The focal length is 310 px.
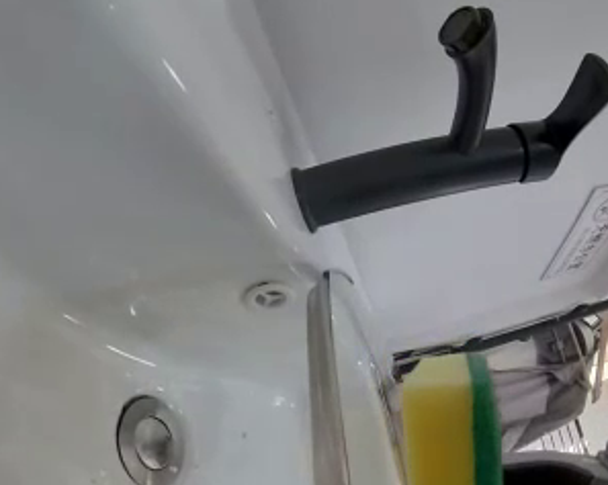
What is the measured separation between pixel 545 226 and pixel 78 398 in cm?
57.0

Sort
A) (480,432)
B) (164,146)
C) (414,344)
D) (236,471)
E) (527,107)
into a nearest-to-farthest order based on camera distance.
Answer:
(480,432), (164,146), (236,471), (527,107), (414,344)

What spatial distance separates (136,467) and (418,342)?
2.059 feet

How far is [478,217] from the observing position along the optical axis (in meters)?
0.381

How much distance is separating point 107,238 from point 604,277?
836mm

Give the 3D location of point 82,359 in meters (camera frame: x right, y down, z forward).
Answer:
(-0.122, 0.054, 0.145)

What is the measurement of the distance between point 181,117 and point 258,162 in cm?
5.6

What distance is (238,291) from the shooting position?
180mm

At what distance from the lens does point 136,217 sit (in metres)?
0.129

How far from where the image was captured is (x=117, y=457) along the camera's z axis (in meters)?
0.135

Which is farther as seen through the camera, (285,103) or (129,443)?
(285,103)

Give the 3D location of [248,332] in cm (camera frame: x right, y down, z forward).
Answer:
(-4.0, 6.1, 21.1)

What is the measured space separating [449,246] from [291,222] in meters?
0.311

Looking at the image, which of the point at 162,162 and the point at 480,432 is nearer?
the point at 480,432

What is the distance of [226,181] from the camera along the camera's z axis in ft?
0.437

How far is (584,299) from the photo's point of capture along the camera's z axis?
55.8 cm

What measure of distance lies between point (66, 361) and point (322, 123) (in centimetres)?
24.2

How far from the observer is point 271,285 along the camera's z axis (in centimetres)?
18.6

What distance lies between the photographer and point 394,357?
2.208 feet

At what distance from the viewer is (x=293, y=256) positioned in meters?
0.181

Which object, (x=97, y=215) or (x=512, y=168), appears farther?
(x=512, y=168)

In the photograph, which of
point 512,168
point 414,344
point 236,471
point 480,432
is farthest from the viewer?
point 414,344

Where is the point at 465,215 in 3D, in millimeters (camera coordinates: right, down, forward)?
(204, -44, 377)
